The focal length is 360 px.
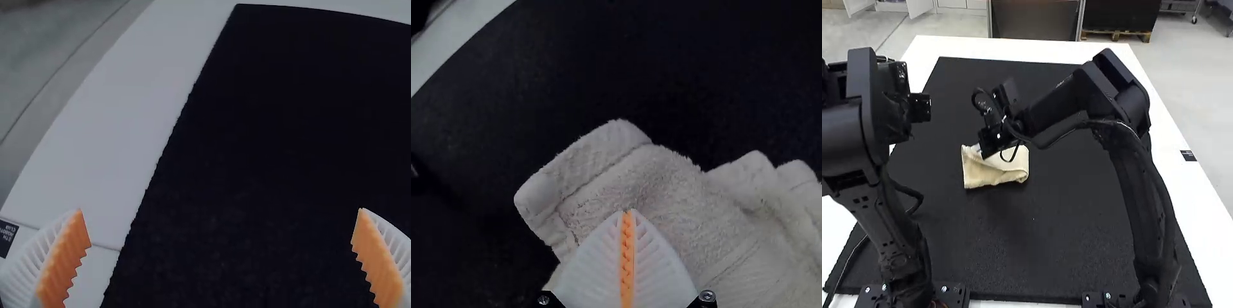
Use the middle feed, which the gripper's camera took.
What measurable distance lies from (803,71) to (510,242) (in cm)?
21.6

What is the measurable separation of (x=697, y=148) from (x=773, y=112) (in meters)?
0.050

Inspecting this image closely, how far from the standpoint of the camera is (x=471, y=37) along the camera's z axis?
1.124 feet

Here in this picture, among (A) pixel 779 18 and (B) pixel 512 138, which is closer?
(A) pixel 779 18

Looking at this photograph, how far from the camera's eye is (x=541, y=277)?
7.75 inches

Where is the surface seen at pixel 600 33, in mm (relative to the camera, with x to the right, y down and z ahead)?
(-16, -99, 261)

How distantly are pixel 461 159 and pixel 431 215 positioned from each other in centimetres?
5.6

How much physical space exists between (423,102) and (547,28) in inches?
6.57

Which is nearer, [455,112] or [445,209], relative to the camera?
[445,209]

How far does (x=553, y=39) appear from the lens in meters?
0.280

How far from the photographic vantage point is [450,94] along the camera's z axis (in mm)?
311

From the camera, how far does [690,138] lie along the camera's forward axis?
0.647 ft

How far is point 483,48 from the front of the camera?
0.320 metres

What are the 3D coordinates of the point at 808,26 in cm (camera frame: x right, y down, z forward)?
(13.1, -9.4, 19.7)

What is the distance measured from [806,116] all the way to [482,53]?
11.52 inches

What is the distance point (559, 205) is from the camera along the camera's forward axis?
5.74 inches

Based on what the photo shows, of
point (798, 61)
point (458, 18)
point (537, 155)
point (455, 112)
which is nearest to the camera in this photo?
point (798, 61)

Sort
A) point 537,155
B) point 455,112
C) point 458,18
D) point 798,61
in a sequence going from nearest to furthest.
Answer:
point 798,61 < point 537,155 < point 455,112 < point 458,18

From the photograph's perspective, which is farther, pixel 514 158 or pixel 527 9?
pixel 527 9

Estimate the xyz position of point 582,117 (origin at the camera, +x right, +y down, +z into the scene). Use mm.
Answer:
(-26, -28, 232)

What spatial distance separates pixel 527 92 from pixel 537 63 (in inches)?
1.16

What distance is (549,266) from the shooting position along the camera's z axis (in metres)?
0.198

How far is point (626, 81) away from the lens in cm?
23.1
